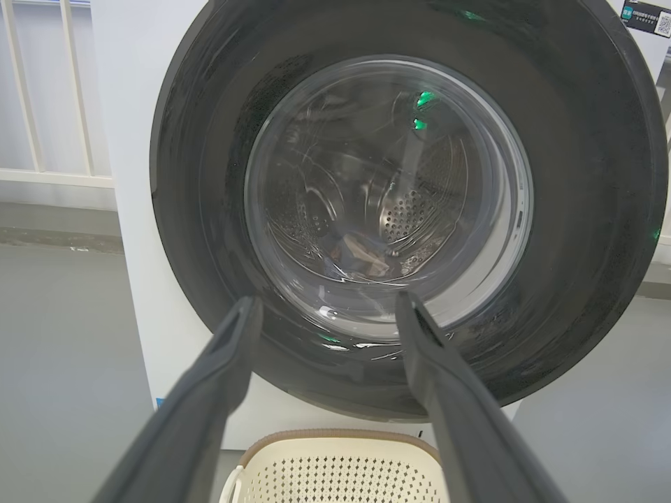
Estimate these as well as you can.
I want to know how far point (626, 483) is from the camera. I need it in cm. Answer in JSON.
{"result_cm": 55.9}

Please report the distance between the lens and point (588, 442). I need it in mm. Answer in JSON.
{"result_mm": 630}

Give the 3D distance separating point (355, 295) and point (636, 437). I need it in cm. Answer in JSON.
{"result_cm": 68.1}

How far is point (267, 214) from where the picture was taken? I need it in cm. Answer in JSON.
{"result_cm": 39.7}

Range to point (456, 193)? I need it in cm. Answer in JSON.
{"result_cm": 38.1}

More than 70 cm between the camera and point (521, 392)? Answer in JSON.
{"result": false}

